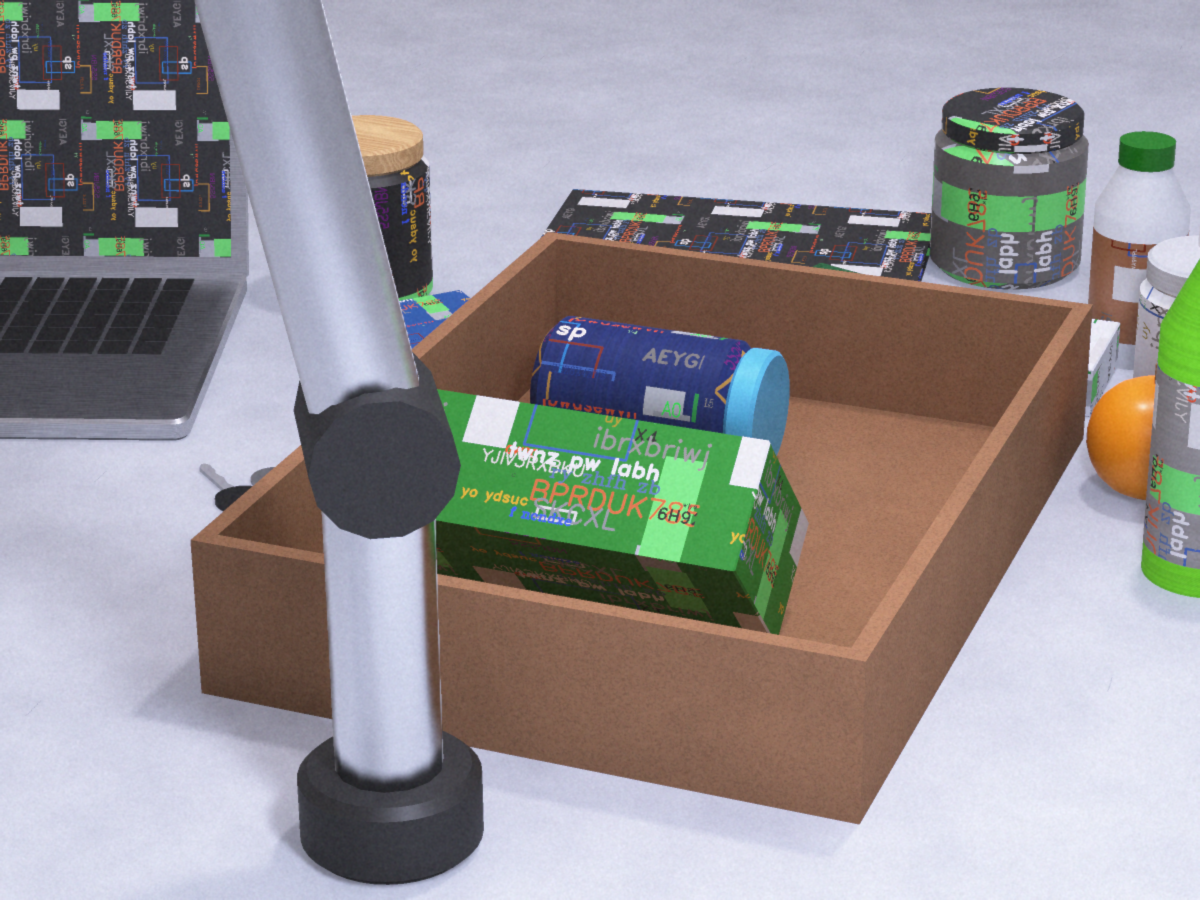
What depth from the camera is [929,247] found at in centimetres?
175.6

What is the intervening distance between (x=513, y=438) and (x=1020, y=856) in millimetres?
292

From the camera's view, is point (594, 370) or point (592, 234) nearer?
point (594, 370)

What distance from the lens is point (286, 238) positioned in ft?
3.371

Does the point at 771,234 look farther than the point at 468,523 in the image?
Yes

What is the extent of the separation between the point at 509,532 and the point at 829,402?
1.103ft

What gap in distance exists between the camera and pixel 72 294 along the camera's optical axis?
5.452ft

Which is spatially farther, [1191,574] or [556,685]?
[1191,574]

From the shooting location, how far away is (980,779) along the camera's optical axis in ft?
3.930

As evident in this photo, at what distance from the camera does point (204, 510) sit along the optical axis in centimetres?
143.3

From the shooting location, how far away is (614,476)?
1251 millimetres

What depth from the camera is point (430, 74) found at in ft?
6.828

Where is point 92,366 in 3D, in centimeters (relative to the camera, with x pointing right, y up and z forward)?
(-27.5, 4.5, 156.9)

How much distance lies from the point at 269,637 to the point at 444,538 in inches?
3.71

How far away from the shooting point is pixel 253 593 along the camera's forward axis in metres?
1.235

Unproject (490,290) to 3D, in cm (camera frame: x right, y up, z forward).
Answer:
(-5.7, 8.2, 149.6)

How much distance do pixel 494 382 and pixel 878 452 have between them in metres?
0.203

